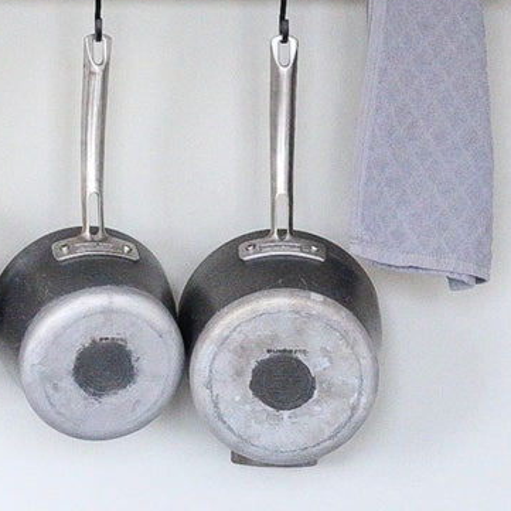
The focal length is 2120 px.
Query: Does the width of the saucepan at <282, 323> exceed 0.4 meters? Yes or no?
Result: no
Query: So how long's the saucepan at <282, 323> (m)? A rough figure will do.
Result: ~0.4 meters
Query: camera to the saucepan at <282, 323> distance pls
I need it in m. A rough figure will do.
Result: ~2.1 meters
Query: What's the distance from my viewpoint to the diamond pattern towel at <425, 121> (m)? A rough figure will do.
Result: ~2.1 meters
